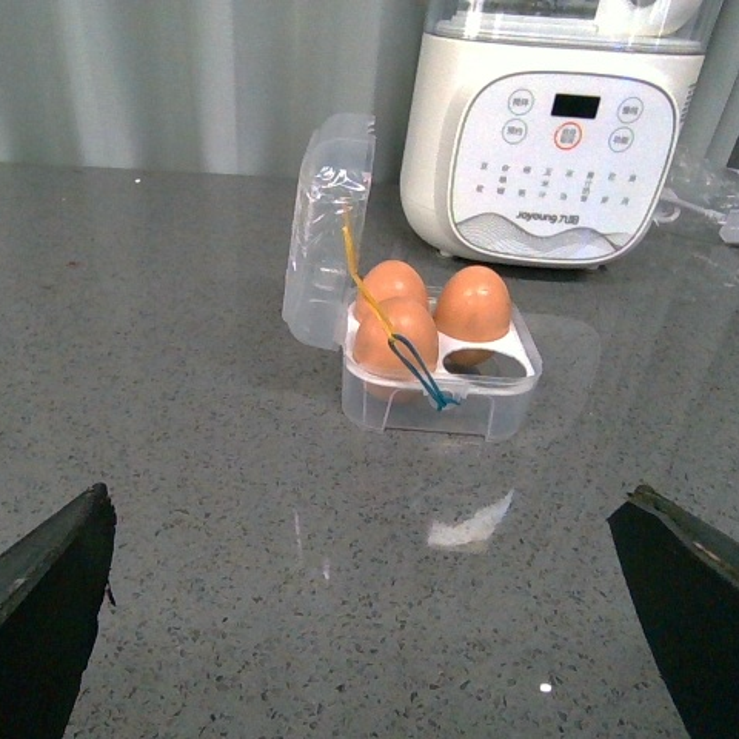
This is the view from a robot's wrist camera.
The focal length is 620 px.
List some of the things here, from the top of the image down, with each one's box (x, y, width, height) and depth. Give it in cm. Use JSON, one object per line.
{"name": "white electric appliance", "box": [400, 0, 321, 268], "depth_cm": 42.7}
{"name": "clear plastic egg carton", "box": [282, 114, 260, 326], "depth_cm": 29.9}
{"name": "yellow and blue string", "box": [342, 209, 117, 202], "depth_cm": 29.7}
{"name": "brown egg", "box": [354, 260, 74, 60], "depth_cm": 33.3}
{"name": "brown egg", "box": [434, 266, 77, 107], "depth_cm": 32.8}
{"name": "brown egg", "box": [353, 297, 86, 82], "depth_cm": 29.8}

